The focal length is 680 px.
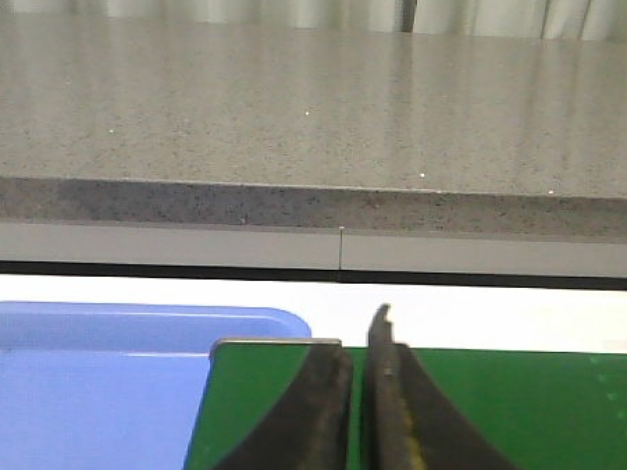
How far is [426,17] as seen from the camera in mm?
1063

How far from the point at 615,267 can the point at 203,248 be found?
0.37 metres

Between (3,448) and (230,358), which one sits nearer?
(230,358)

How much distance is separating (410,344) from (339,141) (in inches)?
9.02

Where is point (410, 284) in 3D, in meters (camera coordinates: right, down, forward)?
(0.089, 0.045, 0.616)

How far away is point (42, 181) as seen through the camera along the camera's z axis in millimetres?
585

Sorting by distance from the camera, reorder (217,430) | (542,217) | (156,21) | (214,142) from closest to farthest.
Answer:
(217,430), (542,217), (214,142), (156,21)

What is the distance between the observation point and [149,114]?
0.73 metres

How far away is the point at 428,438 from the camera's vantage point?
0.08m

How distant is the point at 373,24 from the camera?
1078mm

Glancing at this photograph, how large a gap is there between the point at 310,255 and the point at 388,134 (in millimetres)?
167

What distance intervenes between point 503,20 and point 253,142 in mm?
582

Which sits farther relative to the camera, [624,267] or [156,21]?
[156,21]

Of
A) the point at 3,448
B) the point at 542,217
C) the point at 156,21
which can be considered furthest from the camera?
the point at 156,21

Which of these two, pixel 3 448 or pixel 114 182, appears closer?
pixel 3 448

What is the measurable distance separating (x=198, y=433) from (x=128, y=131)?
1.299ft

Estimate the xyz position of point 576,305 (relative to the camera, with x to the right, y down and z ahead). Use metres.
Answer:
(0.229, 0.061, 0.583)

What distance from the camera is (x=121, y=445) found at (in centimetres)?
44.5

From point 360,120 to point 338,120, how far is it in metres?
0.02

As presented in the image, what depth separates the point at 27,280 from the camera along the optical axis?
62.2 centimetres

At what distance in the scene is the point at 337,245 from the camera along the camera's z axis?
0.60 meters

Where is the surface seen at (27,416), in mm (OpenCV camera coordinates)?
(-188, 120, 471)

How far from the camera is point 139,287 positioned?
61.3 centimetres
